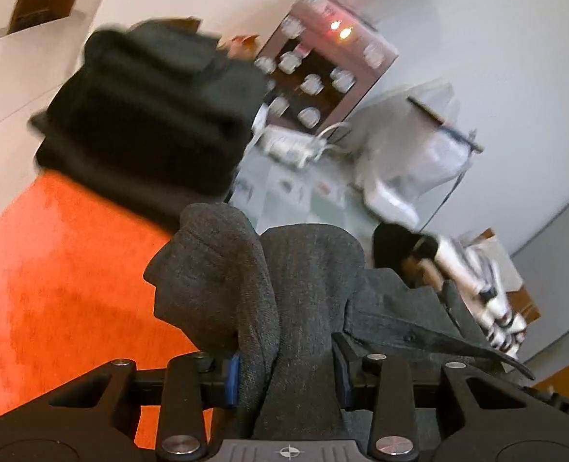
Prompt: Please tell me the depth of the surface at (277,202) as seen from the camera.
a: 40.9 centimeters
b: 67.2 centimeters
Response: b

Prompt: Is it the case that the surface at (508,406) is closer to the camera than the surface at (296,36)?
a: No
b: Yes
Response: b

Prompt: please estimate depth for the surface at (527,70)
a: 93.6 centimeters
b: 61.6 centimeters
Response: a

Prompt: Given 5 centimeters, is the surface at (113,389) nearer the camera than that?
a: No
b: Yes
Response: a

